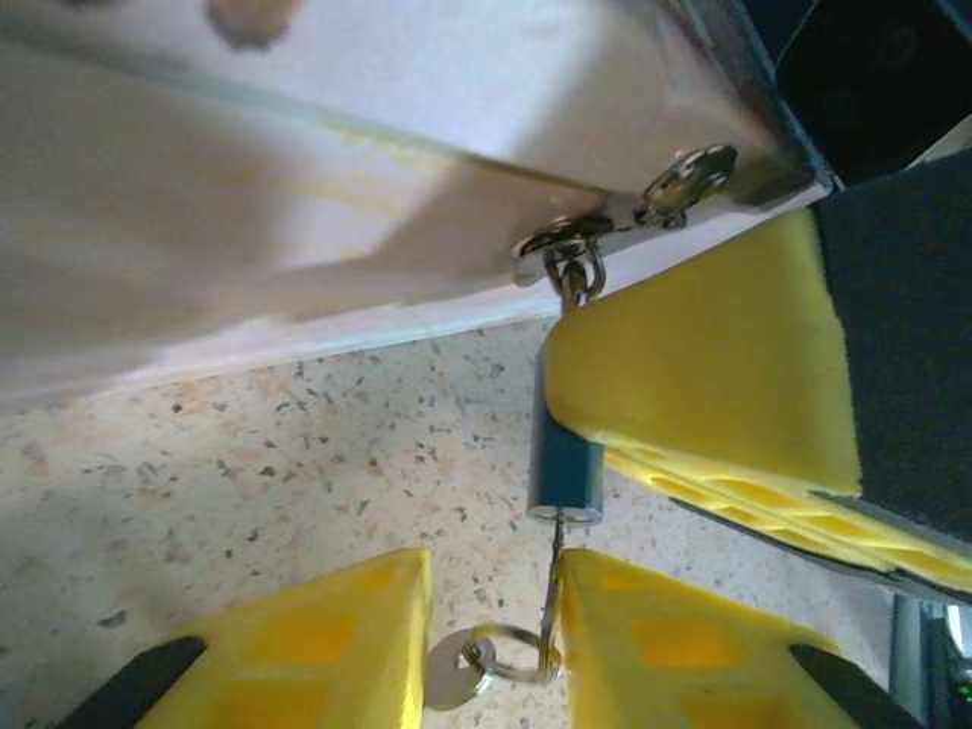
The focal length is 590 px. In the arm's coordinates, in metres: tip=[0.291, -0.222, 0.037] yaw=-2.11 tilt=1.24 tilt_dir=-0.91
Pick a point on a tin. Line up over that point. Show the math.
Tin: at (380, 135)
Spot straight below the gripper: (494, 580)
Error right in the picture: about -0.057 m
Error up in the picture: about 0.014 m
Picture right, in the arm's axes = (cos(yaw), sin(yaw)) = (cos(-2.11), sin(-2.11)) = (-0.513, -0.858)
Picture up, in the arm's axes = (-sin(yaw), cos(yaw)) = (0.858, -0.513)
Move = error right * picture right + error up * picture up = -0.057 * (-0.513, -0.858) + 0.014 * (0.858, -0.513) = (0.041, 0.042) m
New position = tip + move = (0.291, -0.222) + (0.041, 0.042) = (0.332, -0.180) m
Distance to move = sqrt(0.041^2 + 0.042^2) = 0.059 m
Lined up before the move (within 0.02 m)? 0.059 >= 0.02, so no
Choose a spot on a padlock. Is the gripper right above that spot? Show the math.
Padlock: at (565, 462)
Spot straight below the gripper: (494, 580)
Error right in the picture: about -0.009 m (measured in the arm's xy plane; from this camera angle, the point appears right of the landing spot)
Error up in the picture: about 0.011 m
Picture right, in the arm's axes = (cos(yaw), sin(yaw)) = (cos(-2.11), sin(-2.11)) = (-0.513, -0.858)
Picture up, in the arm's axes = (-sin(yaw), cos(yaw)) = (0.858, -0.513)
Move = error right * picture right + error up * picture up = -0.009 * (-0.513, -0.858) + 0.011 * (0.858, -0.513) = (0.014, 0.002) m
New position = tip + move = (0.291, -0.222) + (0.014, 0.002) = (0.305, -0.220) m
Distance to move = sqrt(0.014^2 + 0.002^2) = 0.014 m
Lined up (within 0.02 m)? 0.014 < 0.02, so yes
